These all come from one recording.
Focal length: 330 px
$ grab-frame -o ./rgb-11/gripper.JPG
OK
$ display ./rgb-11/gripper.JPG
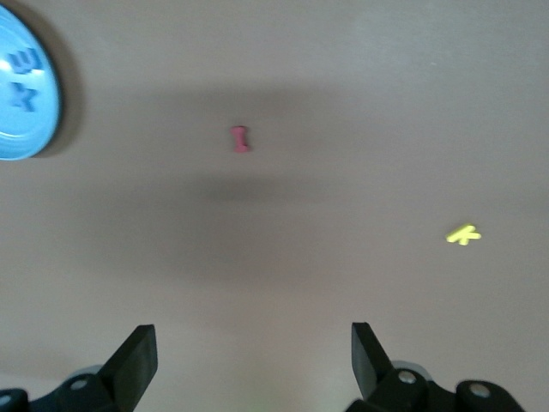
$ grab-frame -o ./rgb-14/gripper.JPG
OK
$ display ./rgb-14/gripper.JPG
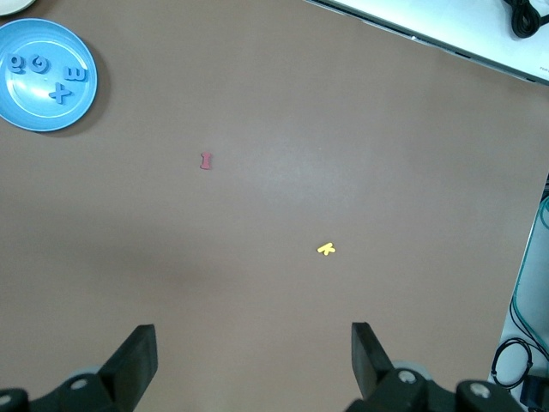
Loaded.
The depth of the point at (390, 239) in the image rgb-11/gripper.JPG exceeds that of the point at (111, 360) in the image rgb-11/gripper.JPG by 31.8 cm.
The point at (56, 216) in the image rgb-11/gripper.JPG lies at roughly 50.5 cm from the camera.
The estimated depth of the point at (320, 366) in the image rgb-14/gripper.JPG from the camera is 71.4 cm.
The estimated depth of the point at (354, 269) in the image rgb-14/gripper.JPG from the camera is 71.1 cm.
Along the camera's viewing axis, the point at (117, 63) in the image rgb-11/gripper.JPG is 40.4 cm out.
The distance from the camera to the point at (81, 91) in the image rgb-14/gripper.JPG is 61.9 cm.
